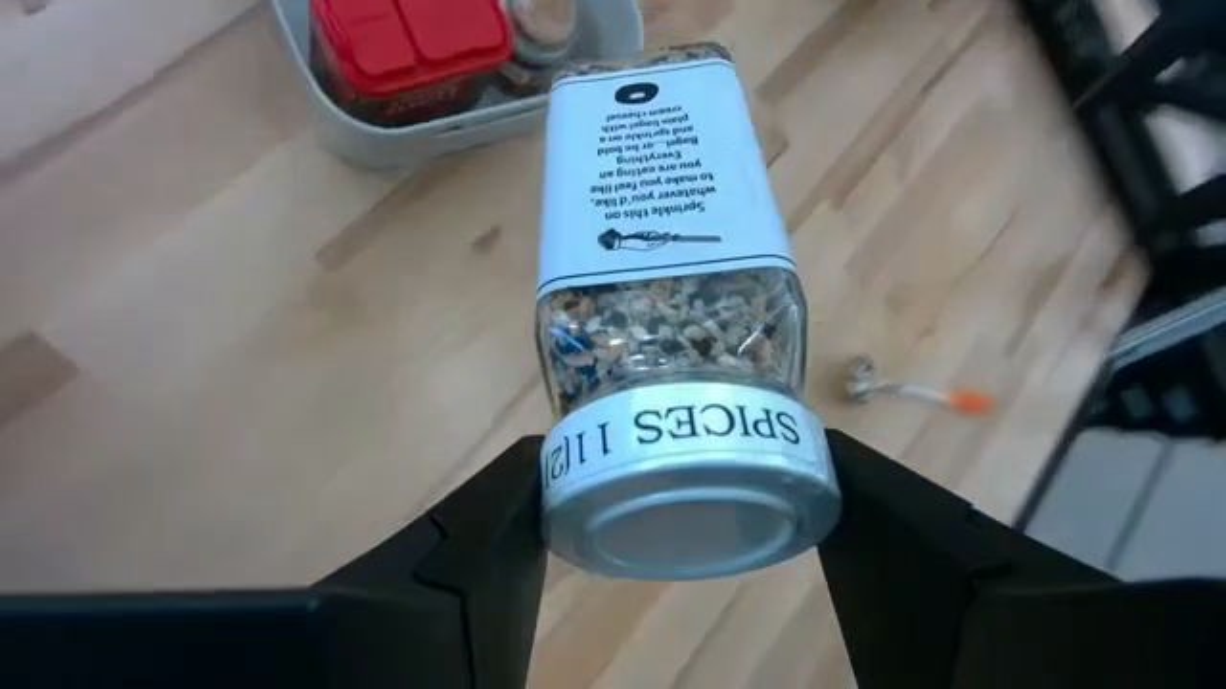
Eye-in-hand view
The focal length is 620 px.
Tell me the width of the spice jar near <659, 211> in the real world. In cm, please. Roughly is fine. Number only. 4
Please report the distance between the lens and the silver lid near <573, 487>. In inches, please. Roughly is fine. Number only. 3
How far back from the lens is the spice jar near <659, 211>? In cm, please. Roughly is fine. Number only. 10
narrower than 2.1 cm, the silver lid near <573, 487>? no
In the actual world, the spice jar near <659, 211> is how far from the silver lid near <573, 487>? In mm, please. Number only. 48
